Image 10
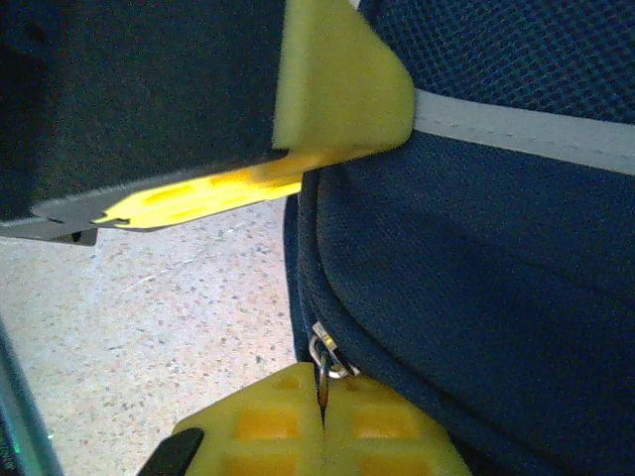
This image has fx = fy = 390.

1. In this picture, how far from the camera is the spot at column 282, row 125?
The camera sees the spot at column 282, row 125 at a depth of 5 centimetres.
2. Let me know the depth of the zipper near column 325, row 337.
From the lens, the zipper near column 325, row 337 is about 9 centimetres away.
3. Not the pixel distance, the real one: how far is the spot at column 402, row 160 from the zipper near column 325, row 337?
Between the spot at column 402, row 160 and the zipper near column 325, row 337, the distance is 4 centimetres.
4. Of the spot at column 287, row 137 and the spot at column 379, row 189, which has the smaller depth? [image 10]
Looking at the spot at column 287, row 137 and the spot at column 379, row 189, the camera sits closer to the spot at column 287, row 137.
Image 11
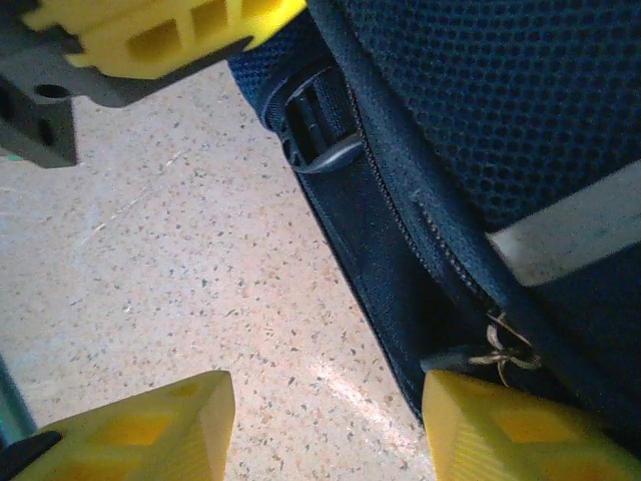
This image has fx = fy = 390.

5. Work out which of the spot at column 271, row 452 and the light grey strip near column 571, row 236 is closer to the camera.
Checking the spot at column 271, row 452 against the light grey strip near column 571, row 236, the one with less depth is the light grey strip near column 571, row 236.
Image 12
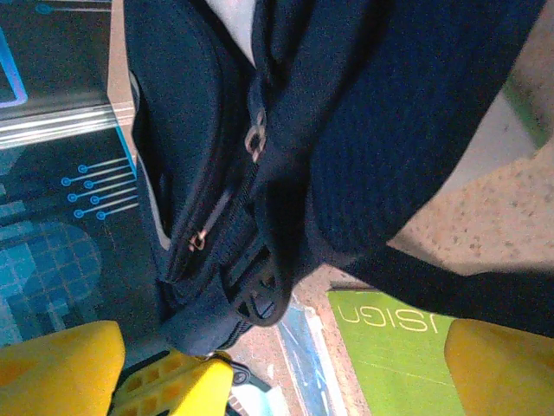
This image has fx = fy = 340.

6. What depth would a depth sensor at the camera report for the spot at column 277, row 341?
Seen from the camera, the spot at column 277, row 341 lies at a depth of 38 centimetres.
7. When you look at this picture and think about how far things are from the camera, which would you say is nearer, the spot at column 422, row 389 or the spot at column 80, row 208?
Looking at the spot at column 422, row 389 and the spot at column 80, row 208, the camera sits closer to the spot at column 422, row 389.
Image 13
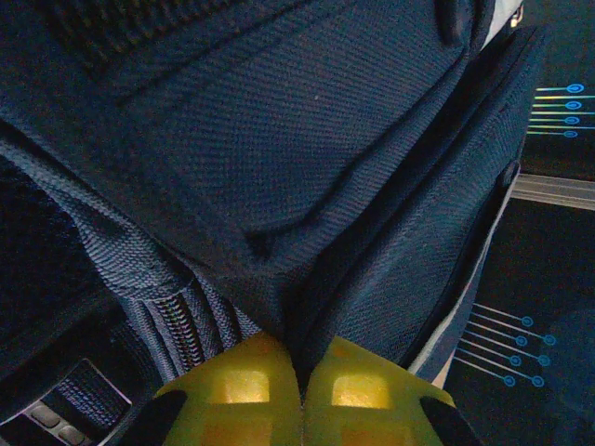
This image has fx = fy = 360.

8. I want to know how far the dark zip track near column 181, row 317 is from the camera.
The estimated depth of the dark zip track near column 181, row 317 from the camera is 10 centimetres.
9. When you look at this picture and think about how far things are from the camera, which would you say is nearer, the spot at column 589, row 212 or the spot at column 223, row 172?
Of the spot at column 589, row 212 and the spot at column 223, row 172, the lower depth value goes to the spot at column 223, row 172.
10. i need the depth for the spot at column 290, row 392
Relative to the camera, the spot at column 290, row 392 sits at a depth of 6 centimetres.
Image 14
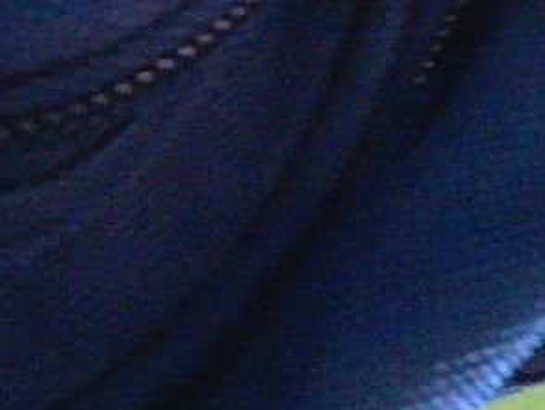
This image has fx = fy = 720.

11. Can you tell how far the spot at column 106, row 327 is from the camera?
The distance between the lens and the spot at column 106, row 327 is 7 centimetres.
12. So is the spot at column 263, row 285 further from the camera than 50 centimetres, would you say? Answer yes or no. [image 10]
No.
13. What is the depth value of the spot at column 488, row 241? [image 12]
The spot at column 488, row 241 lies at roughly 14 centimetres from the camera.
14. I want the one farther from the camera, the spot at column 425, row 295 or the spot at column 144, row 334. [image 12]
Between the spot at column 425, row 295 and the spot at column 144, row 334, the greater distance from the camera belongs to the spot at column 144, row 334.
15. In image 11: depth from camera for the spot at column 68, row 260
The spot at column 68, row 260 has a depth from the camera of 29 centimetres.
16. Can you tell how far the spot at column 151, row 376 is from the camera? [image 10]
The camera is separated from the spot at column 151, row 376 by 26 centimetres.
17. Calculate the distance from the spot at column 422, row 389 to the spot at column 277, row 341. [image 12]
The straight-line distance between the spot at column 422, row 389 and the spot at column 277, row 341 is 20 centimetres.
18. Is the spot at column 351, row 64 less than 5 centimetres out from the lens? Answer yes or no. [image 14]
No.
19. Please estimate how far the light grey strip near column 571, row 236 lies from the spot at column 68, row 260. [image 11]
Going straight from the light grey strip near column 571, row 236 to the spot at column 68, row 260 covers 33 centimetres.
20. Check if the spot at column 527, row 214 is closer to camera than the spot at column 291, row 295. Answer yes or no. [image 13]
No.
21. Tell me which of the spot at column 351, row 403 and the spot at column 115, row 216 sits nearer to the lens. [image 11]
Of the spot at column 351, row 403 and the spot at column 115, row 216, the one in front from the camera's view is the spot at column 351, row 403.
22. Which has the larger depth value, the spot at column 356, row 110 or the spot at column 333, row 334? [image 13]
As for the spot at column 356, row 110 and the spot at column 333, row 334, the farther away is the spot at column 356, row 110.
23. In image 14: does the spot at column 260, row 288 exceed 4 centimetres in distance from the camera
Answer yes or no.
Yes.
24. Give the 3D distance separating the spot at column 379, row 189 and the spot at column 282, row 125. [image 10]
The estimated distance from the spot at column 282, row 125 to the spot at column 379, row 189 is 4 centimetres.
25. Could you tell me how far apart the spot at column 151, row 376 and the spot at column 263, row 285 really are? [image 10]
Between the spot at column 151, row 376 and the spot at column 263, row 285, the distance is 11 centimetres.
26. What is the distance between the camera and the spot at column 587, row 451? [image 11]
The estimated depth of the spot at column 587, row 451 from the camera is 6 centimetres.
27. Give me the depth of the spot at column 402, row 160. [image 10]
In camera coordinates, the spot at column 402, row 160 has a depth of 9 centimetres.
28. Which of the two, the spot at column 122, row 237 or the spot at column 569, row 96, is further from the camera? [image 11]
Checking the spot at column 122, row 237 against the spot at column 569, row 96, the farther from the camera turns out to be the spot at column 122, row 237.
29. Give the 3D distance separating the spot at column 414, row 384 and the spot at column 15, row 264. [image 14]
Between the spot at column 414, row 384 and the spot at column 15, row 264, the distance is 4 centimetres.
